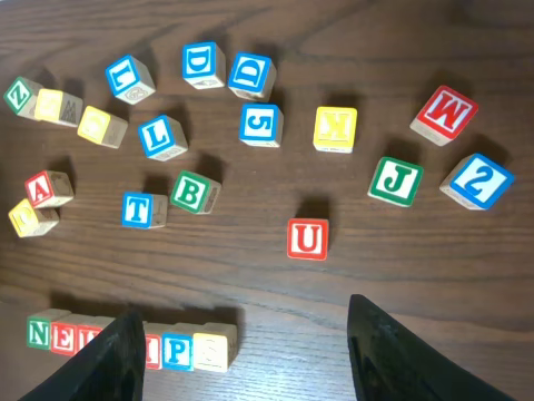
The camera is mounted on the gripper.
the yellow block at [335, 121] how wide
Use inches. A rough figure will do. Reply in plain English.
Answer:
The physical width of the yellow block at [335, 121] comes out to 1 in.
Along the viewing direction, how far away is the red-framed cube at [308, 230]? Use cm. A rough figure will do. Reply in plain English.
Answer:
In camera coordinates, the red-framed cube at [308, 230] has a depth of 28 cm.
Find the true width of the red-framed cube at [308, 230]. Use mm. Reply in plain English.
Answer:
The red-framed cube at [308, 230] is roughly 31 mm across.
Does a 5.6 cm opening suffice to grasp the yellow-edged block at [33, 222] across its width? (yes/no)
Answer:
Yes
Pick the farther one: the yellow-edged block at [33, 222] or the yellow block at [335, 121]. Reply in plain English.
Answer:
Of the yellow-edged block at [33, 222] and the yellow block at [335, 121], the one farther from the camera is the yellow-edged block.
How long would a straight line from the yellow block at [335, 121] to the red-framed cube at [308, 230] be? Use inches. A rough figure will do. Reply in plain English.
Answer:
The Euclidean distance from the yellow block at [335, 121] to the red-framed cube at [308, 230] measures 3 in.
